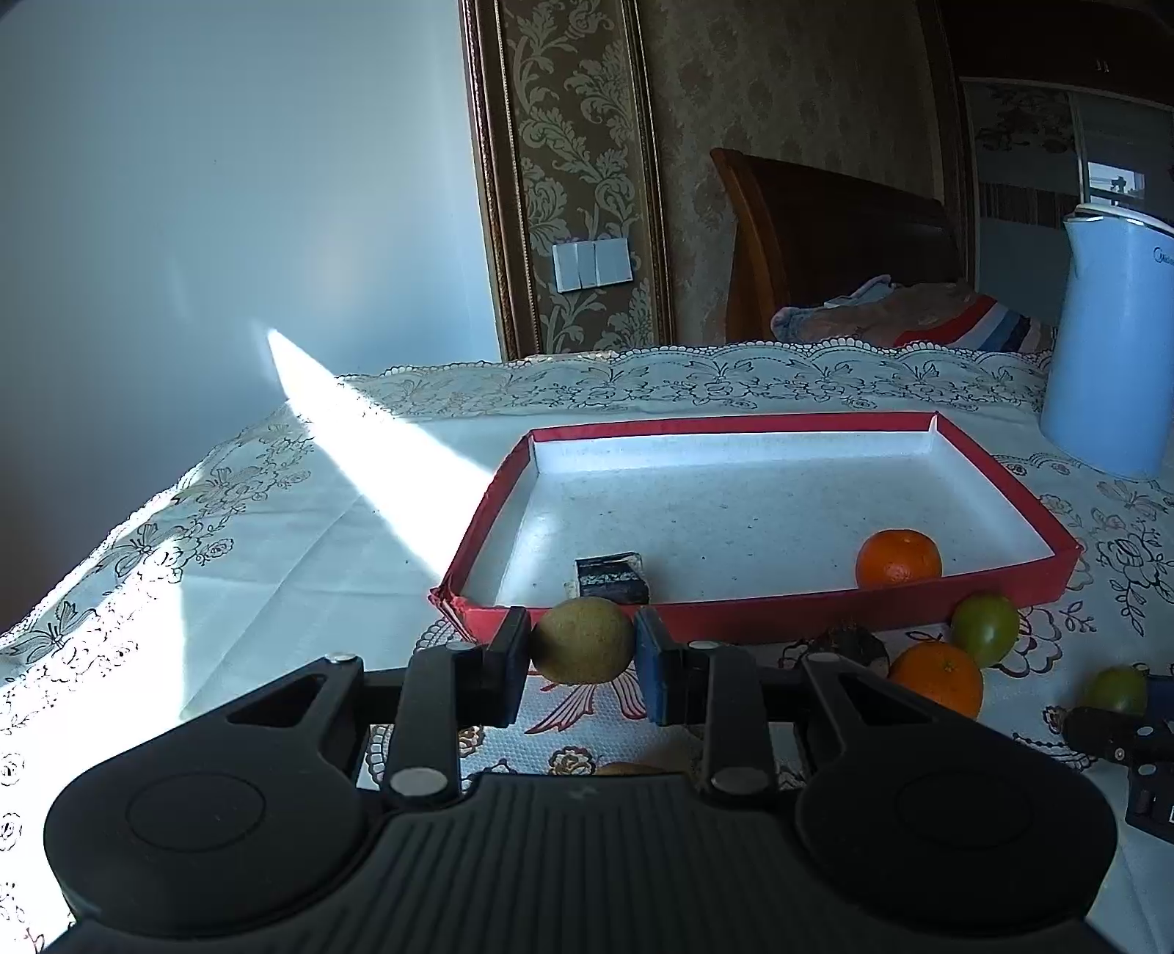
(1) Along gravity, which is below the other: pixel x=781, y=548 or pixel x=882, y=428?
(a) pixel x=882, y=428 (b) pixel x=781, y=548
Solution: (b) pixel x=781, y=548
